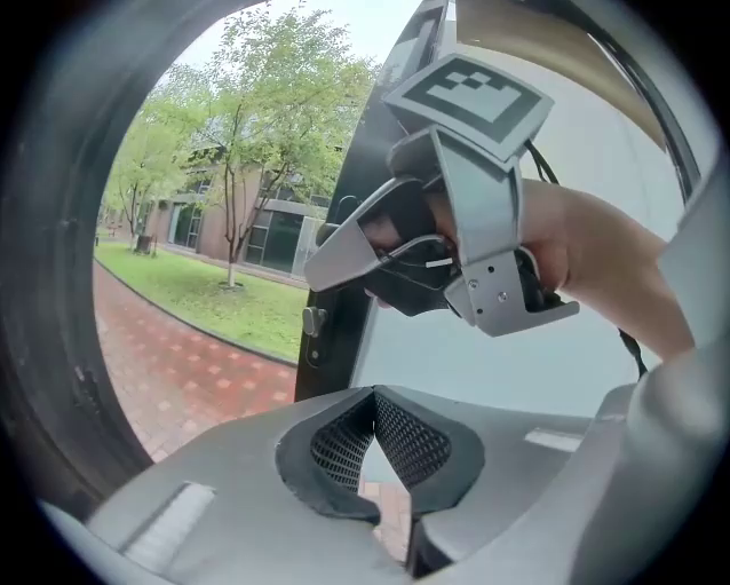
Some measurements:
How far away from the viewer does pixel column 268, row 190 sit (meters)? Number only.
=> 3.18
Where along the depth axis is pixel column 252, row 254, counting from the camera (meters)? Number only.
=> 6.43
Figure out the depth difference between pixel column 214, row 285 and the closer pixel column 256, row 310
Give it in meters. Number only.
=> 0.40
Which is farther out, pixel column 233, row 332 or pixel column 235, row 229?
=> pixel column 235, row 229
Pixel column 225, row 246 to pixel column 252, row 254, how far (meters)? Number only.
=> 1.92
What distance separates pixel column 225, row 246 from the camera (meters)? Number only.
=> 4.54
